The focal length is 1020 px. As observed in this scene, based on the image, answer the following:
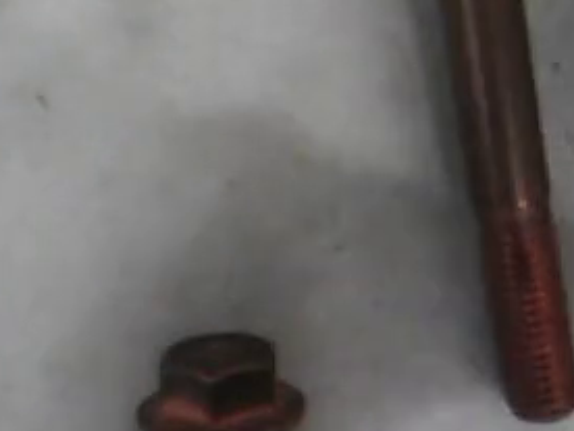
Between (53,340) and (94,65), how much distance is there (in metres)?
0.035

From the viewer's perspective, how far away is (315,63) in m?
0.133

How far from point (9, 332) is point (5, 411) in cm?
1.0

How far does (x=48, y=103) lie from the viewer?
128mm

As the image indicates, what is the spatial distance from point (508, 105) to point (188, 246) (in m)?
0.044

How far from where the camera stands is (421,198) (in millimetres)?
137

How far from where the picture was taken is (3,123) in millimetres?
128

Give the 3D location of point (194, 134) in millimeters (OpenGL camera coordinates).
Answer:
(-12, 10, -132)

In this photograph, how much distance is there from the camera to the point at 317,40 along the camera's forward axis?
0.133 metres

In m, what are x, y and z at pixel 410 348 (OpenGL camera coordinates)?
(0.017, -0.018, -0.139)

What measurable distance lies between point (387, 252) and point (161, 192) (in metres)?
0.031

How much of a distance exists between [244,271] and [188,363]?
15mm

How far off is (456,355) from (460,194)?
22mm

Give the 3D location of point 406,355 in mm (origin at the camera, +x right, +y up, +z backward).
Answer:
(16, -19, -139)

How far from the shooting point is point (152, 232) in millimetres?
132

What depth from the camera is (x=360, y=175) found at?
0.445 ft

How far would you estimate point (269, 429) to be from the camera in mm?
123

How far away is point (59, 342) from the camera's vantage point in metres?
0.131
